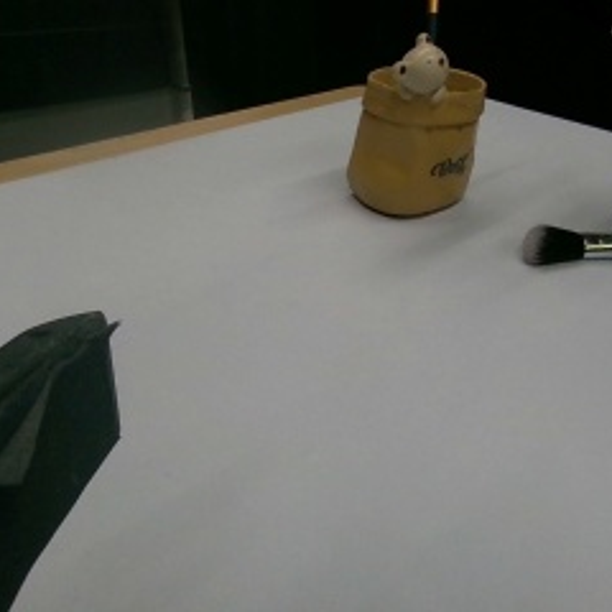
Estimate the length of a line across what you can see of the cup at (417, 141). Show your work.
True size ~ 7.5 cm
Edges: (357, 130), (472, 151)
Size in pixels = sqrt((472 - 357)**2 + (151 - 130)**2) = 117 px
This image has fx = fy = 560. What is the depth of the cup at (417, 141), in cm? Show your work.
Distance from the camera = focal length * true size / size in pixels = 560 * 7.5 / 117 = 35.9 cm
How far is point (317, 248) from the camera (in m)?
0.33
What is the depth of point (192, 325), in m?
0.26
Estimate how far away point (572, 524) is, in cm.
18.3
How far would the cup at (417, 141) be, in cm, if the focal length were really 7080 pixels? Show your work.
Distance from the camera = focal length * true size / size in pixels = 7080 * 7.5 / 117 = 453.8 cm
